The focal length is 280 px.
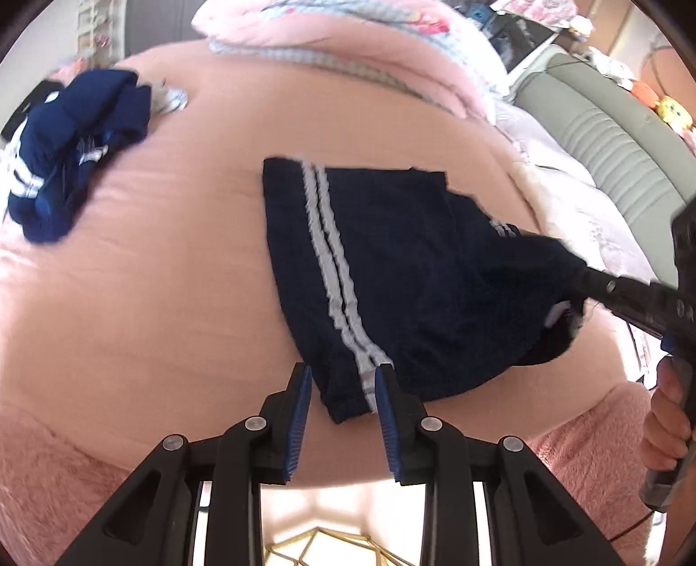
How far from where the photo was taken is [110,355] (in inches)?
5.92

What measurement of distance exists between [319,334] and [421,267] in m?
0.120

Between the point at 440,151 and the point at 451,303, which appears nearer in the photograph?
the point at 451,303

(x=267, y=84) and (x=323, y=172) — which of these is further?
(x=267, y=84)

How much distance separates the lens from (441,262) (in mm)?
270

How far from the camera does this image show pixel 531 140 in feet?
2.425

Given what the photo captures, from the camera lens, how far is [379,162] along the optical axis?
378mm

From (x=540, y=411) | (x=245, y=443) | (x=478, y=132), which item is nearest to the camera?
(x=245, y=443)

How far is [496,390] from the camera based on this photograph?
228 millimetres

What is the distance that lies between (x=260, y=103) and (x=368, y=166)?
0.246 metres

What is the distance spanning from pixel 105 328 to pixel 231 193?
0.183 m

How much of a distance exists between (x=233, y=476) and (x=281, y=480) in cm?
1.4

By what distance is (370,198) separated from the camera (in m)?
0.300

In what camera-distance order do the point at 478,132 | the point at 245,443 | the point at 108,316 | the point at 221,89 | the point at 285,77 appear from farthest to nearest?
the point at 478,132, the point at 285,77, the point at 221,89, the point at 108,316, the point at 245,443

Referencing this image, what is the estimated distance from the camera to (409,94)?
25.84 inches

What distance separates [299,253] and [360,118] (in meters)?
0.359

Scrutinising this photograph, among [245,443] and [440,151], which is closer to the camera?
[245,443]

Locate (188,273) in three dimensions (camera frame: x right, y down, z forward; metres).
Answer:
(-0.133, -0.010, 0.207)

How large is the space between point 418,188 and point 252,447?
0.331 meters

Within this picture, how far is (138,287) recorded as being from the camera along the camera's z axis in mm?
186

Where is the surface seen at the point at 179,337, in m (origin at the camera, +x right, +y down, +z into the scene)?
(-0.125, 0.039, 0.177)

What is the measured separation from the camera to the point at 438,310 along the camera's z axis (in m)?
0.237

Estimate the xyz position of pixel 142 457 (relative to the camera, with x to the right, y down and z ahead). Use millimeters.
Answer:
(-140, 116, 123)
